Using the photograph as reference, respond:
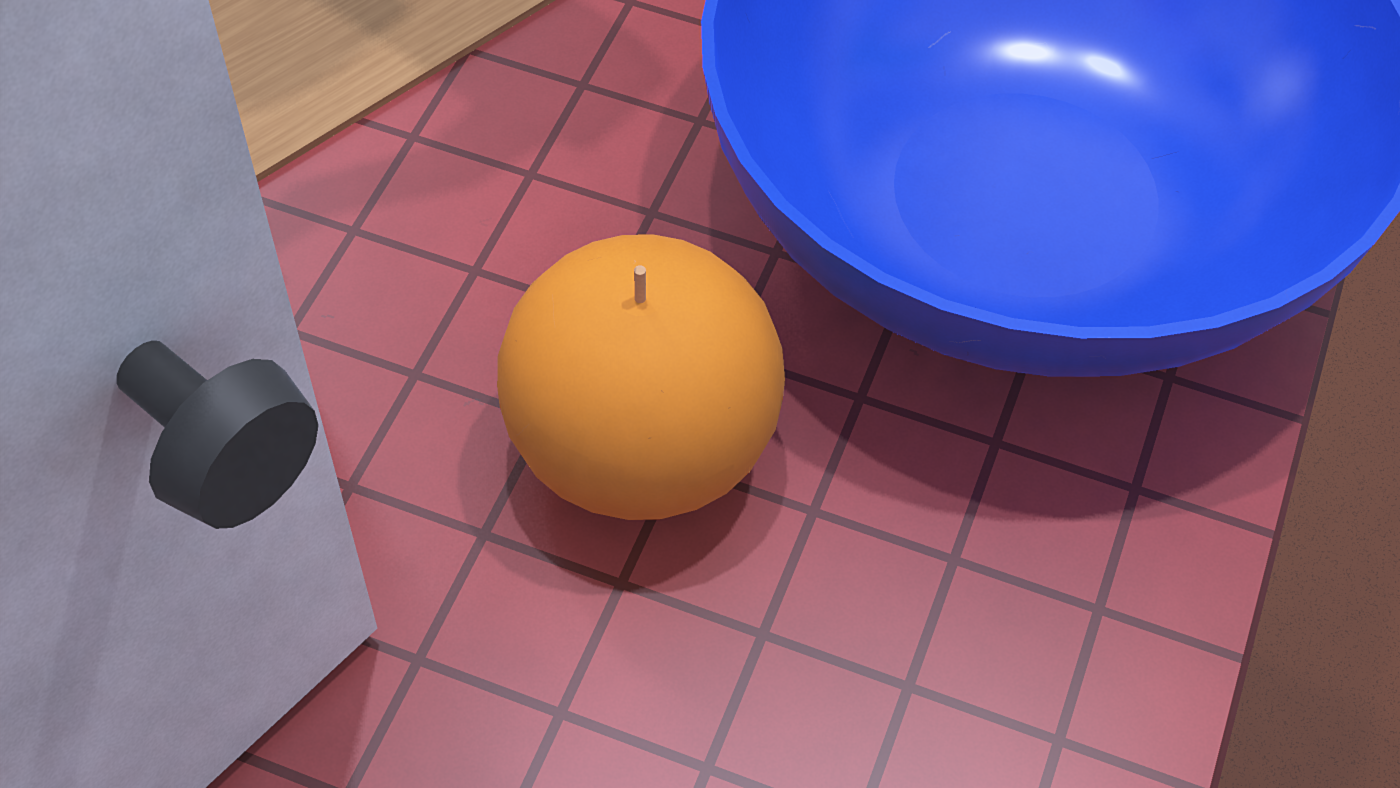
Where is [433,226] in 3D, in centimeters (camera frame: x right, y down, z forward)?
(-7.0, -4.4, 49.9)

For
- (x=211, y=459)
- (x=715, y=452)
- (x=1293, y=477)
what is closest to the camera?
(x=211, y=459)

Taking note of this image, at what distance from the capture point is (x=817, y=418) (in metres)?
0.468

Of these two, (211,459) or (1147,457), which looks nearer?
(211,459)

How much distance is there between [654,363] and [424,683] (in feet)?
0.299

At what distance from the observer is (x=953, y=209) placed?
50.1 cm

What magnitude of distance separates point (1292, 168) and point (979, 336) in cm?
12.5

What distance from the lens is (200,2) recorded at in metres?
0.264

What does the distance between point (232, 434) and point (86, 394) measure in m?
0.030

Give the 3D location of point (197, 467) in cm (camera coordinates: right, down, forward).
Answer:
(-7.5, 1.1, 28.2)

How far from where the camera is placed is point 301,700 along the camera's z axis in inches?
16.66

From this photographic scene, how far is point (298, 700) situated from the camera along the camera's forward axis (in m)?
0.416

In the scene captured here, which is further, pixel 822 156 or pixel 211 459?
pixel 822 156

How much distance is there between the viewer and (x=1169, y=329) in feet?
1.349

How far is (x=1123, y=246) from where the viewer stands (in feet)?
1.623

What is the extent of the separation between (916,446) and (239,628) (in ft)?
0.566

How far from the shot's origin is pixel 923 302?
414 millimetres

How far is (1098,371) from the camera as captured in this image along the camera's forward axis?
0.429 metres

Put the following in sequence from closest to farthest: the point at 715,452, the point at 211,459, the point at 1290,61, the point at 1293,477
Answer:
the point at 211,459 < the point at 715,452 < the point at 1293,477 < the point at 1290,61

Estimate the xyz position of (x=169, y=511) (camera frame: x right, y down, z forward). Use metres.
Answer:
(-0.093, 0.021, 0.332)

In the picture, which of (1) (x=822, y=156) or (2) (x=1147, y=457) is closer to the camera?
(2) (x=1147, y=457)

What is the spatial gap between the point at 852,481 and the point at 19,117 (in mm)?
250

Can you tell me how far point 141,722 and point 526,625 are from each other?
0.317 feet
